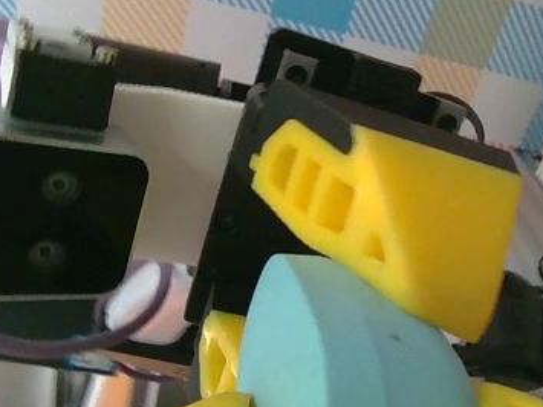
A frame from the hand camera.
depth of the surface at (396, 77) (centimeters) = 16.0
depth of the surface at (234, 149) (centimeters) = 15.6
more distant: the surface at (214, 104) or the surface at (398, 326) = surface at (214, 104)
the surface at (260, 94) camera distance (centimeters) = 15.2
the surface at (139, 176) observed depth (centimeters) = 15.4
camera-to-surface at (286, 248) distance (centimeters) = 16.8
